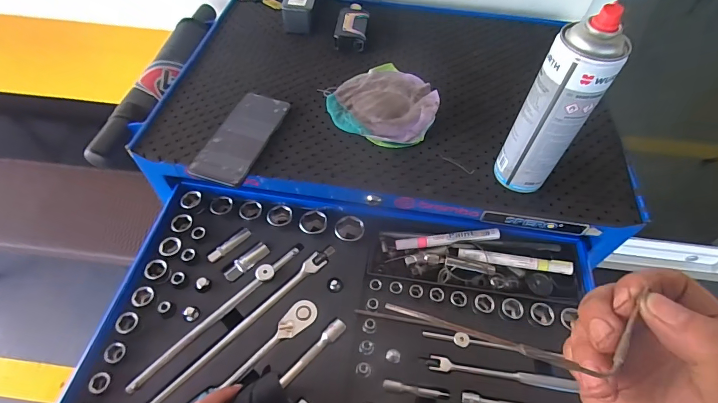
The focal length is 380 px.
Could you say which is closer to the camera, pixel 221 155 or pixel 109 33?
pixel 221 155

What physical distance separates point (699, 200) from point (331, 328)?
83.60 inches

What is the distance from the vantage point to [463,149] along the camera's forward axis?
1.758ft

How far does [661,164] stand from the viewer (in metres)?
1.996

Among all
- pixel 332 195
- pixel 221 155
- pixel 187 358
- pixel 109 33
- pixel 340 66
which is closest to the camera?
pixel 187 358

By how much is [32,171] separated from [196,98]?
84.1cm

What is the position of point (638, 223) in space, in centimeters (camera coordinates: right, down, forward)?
(34.3, 2.7, 47.1)

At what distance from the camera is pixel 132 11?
1367mm

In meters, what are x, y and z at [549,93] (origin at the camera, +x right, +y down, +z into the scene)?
(0.191, -0.108, 0.385)

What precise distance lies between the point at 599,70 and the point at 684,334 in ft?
0.863

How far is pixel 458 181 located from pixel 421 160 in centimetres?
5.7

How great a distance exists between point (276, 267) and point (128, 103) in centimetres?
35.9

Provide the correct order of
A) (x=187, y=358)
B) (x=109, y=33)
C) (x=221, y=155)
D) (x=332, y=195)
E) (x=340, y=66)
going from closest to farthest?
(x=187, y=358) → (x=221, y=155) → (x=332, y=195) → (x=340, y=66) → (x=109, y=33)

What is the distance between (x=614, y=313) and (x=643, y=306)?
0.014 metres

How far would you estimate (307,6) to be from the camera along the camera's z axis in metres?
0.653

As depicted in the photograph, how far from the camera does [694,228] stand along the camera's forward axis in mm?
1838

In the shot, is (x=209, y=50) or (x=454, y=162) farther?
(x=209, y=50)

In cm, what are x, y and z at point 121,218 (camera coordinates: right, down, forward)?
(-70.8, 5.0, 113.1)

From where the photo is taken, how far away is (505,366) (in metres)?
0.438

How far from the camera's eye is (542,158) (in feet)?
1.459

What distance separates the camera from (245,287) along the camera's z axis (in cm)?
49.0

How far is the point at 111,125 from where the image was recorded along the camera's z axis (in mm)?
567

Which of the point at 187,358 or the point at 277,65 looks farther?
the point at 277,65
